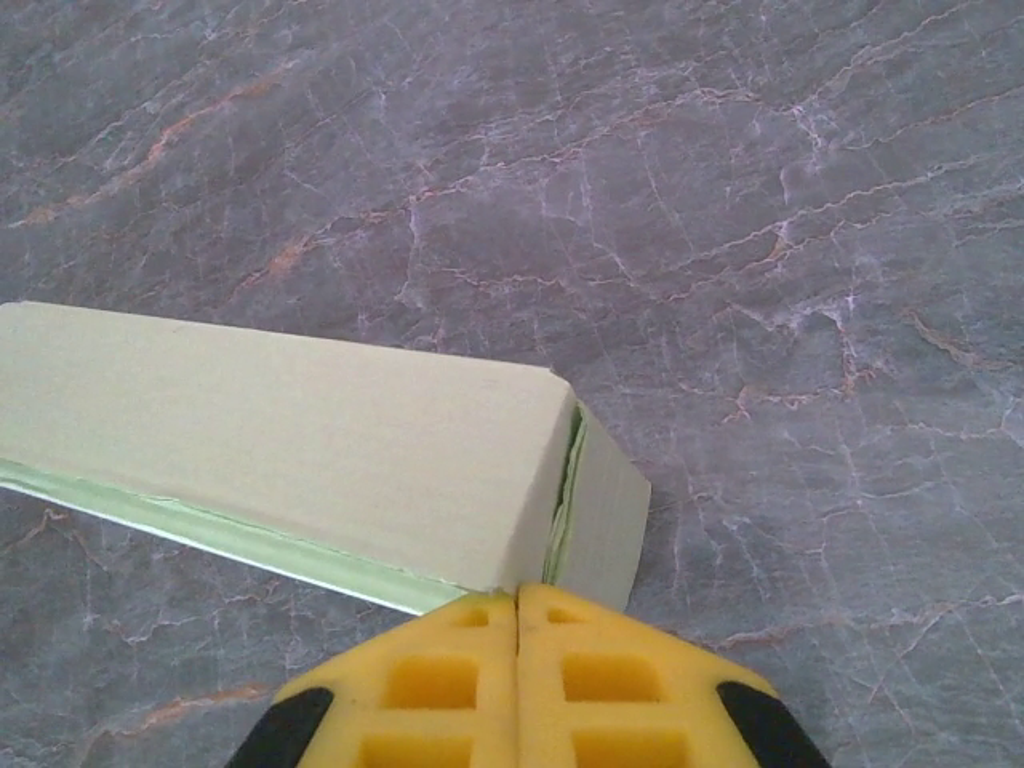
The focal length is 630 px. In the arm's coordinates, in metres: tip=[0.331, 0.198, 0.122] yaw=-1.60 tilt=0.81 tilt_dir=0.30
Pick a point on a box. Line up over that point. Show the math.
Box: at (407, 480)
Spot straight below the gripper: (634, 594)
Gap right in the picture ≈ -0.020 m
Gap up in the picture ≈ 0.020 m
Picture right, in the arm's axes = (cos(yaw), sin(yaw)) = (cos(-1.60), sin(-1.60)) = (-0.029, -1.000)
Picture up, in the arm's axes = (-sin(yaw), cos(yaw)) = (1.000, -0.029)
Move = gap right × picture right + gap up × picture up = -0.020 × (-0.029, -1.000) + 0.020 × (1.000, -0.029) = (0.021, 0.019) m
Target = tip + move = (0.331, 0.198) + (0.021, 0.019) = (0.352, 0.217) m
Distance to move = √(0.021² + 0.019²) = 0.028 m
Lined up already (within 0.02 m)? 0.028 ≥ 0.02, so no
